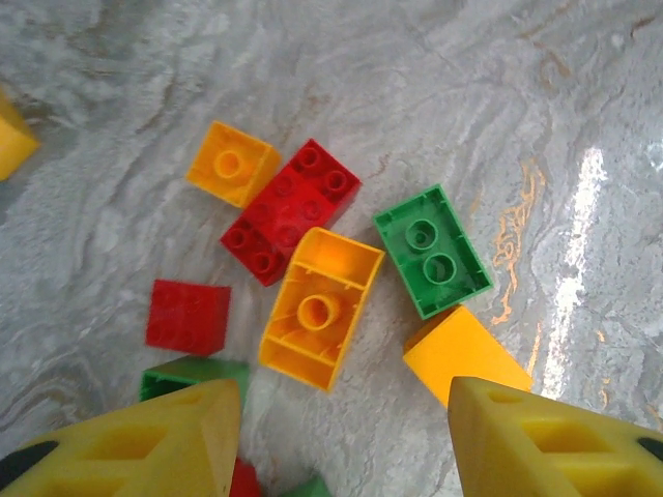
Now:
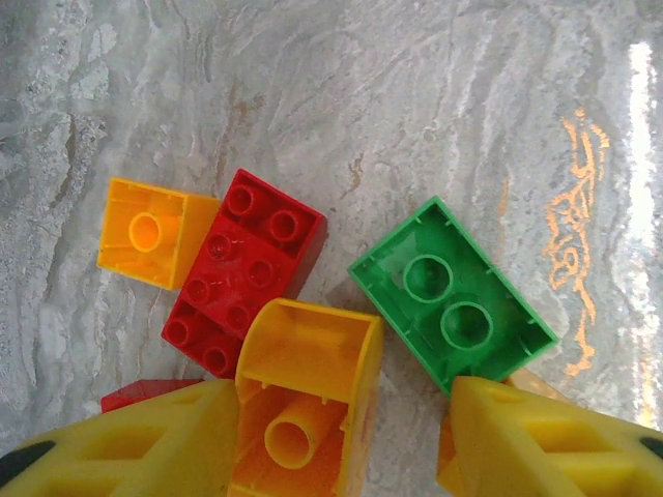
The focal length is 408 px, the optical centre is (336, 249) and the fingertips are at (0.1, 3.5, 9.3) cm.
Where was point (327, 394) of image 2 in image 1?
[351, 283]
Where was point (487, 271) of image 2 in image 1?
[460, 236]
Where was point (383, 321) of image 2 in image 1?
[387, 255]
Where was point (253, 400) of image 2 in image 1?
[297, 282]
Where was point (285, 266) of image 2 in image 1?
[327, 208]
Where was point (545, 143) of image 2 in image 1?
[508, 174]
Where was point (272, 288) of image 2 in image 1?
[317, 220]
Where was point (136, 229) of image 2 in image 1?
[221, 160]
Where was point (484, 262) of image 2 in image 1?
[459, 230]
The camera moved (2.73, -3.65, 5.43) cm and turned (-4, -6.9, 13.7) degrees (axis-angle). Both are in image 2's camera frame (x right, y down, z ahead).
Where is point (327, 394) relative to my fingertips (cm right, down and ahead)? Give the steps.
In image 1: (351, 283)
Lens distortion: small
With the camera's turn undone = (351, 283) rotated by (4, 6.9, -13.7) degrees = (404, 244)
Shift in y = 244 − 394 = -150 px
Pixels from centre = 244 − 249 = -5 px
Depth = (focal length × move down − pixels from centre × move ahead) / shift = (408 × (-3.65) − (-5) × 5.43) / (-150) = (-1489.2 − (-27.15)) / (-150) = -1462.05 / (-150) = 9.7 cm
Right of the camera = (x − centre x) × depth / focal length = (327 − 336) × 9.7 / 408 = -0.2 cm
Down from the camera = (y − centre y) × depth / focal length = (394 − 249) × 9.7 / 408 = 3.4 cm
Offset = (right, down, depth) − fingertips = (-0.2, 3.4, 9.7) − (0.1, 3.5, 9.3) = (-0.3, -0.1, 0.4) cm
Is that point where the fingertips would close? yes
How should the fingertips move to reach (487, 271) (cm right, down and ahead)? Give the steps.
In image 1: (460, 236)
Lens distortion: small
With the camera's turn undone = (460, 236) rotated by (4, 6.9, -13.7) degrees = (506, 170)
Shift in y = 170 − 271 = -101 px
Pixels from centre = 170 − 249 = -79 px
Depth = (focal length × move down − pixels from centre × move ahead) / shift = (408 × (-3.65) − (-79) × 5.43) / (-101) = (-1489.2 − (-428.97)) / (-101) = -1060.23 / (-101) = 10.5 cm
Right of the camera = (x − centre x) × depth / focal length = (487 − 336) × 10.5 / 408 = 3.9 cm
Down from the camera = (y − centre y) × depth / focal length = (271 − 249) × 10.5 / 408 = 0.6 cm
Offset = (right, down, depth) − fingertips = (3.9, 0.6, 10.5) − (0.1, 3.5, 9.3) = (3.8, -2.9, 1.2) cm
Is that point where the fingertips would close? no
